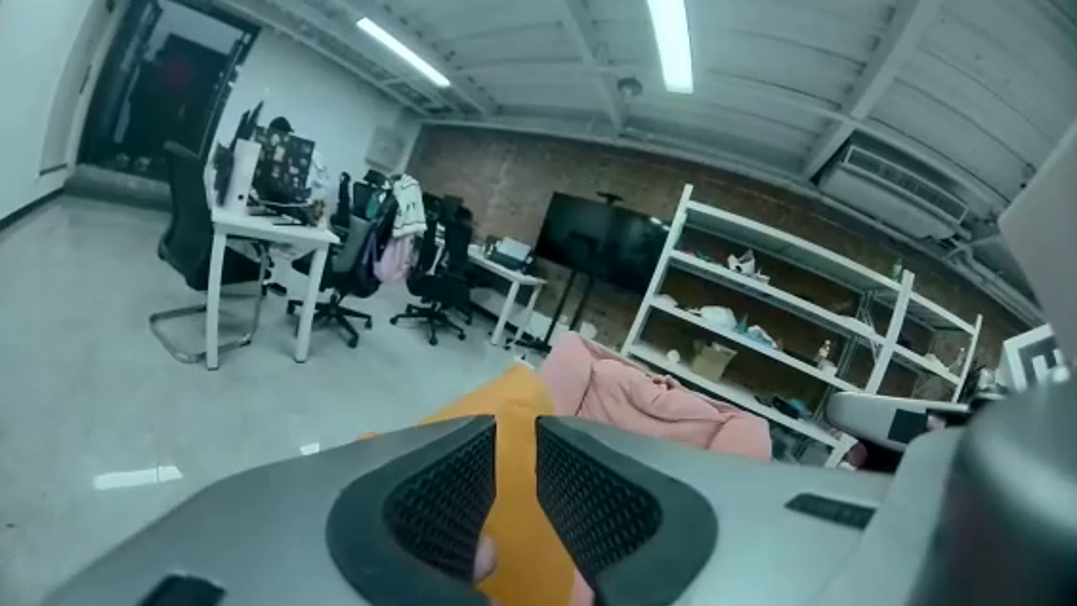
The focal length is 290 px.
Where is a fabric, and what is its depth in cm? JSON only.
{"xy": [409, 222], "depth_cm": 179.0}
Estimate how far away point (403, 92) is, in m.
4.025
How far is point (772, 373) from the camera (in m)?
2.084
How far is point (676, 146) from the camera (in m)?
2.683
